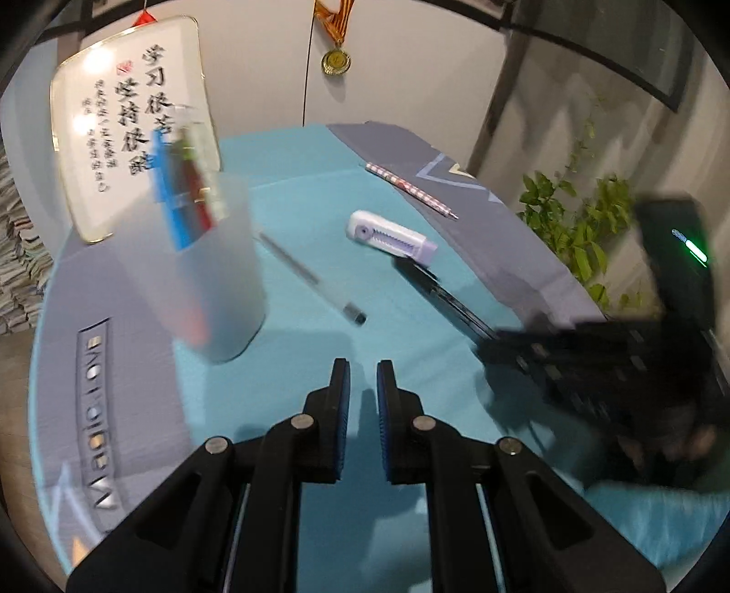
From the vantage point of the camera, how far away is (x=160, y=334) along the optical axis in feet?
0.53

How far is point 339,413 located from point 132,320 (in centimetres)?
18.9

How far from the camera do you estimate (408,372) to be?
0.578 ft

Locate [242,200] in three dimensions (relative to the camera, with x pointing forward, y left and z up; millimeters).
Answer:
(110, 55, 43)

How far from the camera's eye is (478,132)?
0.72 m

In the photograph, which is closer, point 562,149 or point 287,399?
point 287,399

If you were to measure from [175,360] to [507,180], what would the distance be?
96.4cm

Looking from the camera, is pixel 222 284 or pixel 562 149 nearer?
pixel 222 284

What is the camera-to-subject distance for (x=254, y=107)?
18.38 inches

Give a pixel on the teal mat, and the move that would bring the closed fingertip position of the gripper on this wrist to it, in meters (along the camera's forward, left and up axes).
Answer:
[320,183], offset (0.166, 0.052, 0.165)

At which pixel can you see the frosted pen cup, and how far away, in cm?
[205,283], 11.0 cm

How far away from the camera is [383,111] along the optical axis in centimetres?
58.6

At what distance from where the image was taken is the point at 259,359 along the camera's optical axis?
166mm

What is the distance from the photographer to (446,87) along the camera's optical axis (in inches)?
22.14

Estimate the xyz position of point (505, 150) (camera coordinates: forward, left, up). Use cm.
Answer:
(74.1, -45.5, 48.1)

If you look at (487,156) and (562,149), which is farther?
(487,156)

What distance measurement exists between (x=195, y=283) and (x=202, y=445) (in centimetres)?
7.0

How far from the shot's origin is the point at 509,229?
1.001 ft

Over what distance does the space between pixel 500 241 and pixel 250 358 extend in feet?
0.91
